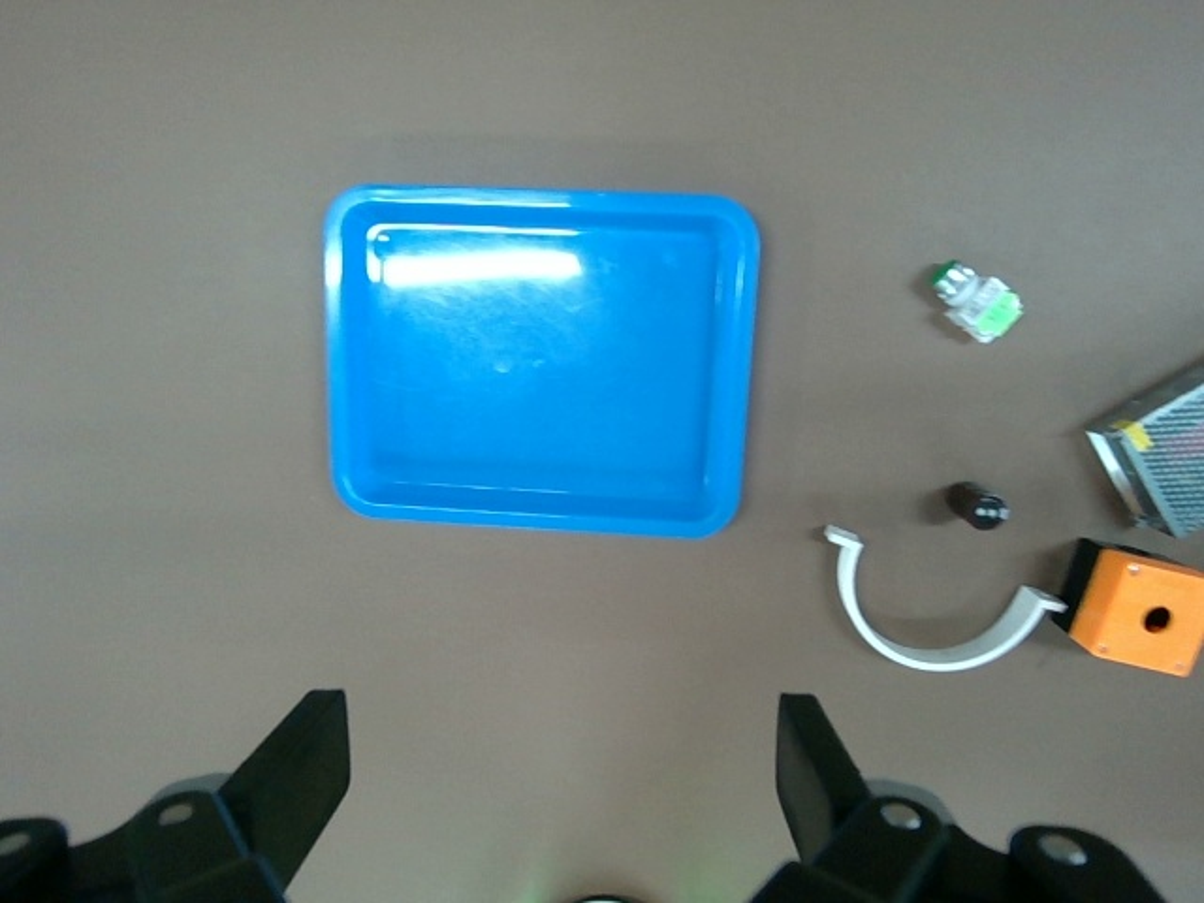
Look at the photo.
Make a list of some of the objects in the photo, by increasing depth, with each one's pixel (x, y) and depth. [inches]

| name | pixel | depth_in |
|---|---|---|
| green and white connector | [986, 309] | 21.1 |
| metal power supply | [1152, 446] | 21.3 |
| orange and black box | [1125, 604] | 21.5 |
| black knob | [977, 505] | 21.8 |
| white curved plastic handle | [1028, 606] | 23.4 |
| blue plastic tray | [512, 358] | 23.5 |

